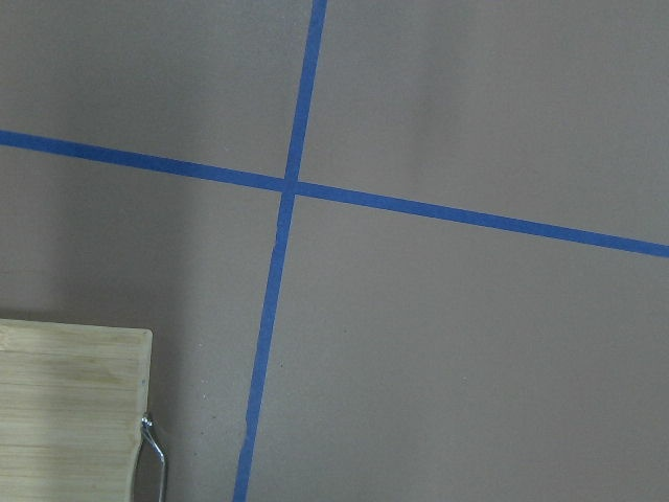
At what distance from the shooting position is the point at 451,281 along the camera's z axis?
0.380 metres

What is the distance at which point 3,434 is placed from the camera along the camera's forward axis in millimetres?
331

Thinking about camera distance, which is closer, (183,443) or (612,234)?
(183,443)

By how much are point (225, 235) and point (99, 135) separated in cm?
11.0

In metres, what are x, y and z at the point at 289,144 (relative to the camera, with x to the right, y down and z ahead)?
(-0.034, -0.077, 0.353)

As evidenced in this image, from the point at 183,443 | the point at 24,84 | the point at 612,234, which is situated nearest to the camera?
the point at 24,84

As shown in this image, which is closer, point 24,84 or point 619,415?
point 24,84

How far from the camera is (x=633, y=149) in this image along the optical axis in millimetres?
388

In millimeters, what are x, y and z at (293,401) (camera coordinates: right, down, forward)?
(-32, 117, 373)

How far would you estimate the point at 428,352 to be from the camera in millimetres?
383

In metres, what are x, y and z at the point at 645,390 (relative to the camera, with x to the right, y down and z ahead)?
(0.267, 0.121, 0.412)

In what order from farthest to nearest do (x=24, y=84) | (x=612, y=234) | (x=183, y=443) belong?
(x=612, y=234)
(x=183, y=443)
(x=24, y=84)

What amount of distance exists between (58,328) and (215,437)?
13.9 centimetres

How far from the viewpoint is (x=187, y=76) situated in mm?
340

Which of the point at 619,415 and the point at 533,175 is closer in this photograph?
the point at 533,175

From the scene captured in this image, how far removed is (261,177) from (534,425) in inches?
11.85

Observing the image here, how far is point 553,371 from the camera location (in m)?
0.399

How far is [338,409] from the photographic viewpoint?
0.378 m

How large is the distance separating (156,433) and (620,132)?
1.415 feet

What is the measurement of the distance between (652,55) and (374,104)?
230 mm

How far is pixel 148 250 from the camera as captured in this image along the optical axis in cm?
34.8

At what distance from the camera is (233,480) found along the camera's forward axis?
14.70 inches

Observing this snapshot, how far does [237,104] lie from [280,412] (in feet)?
0.766
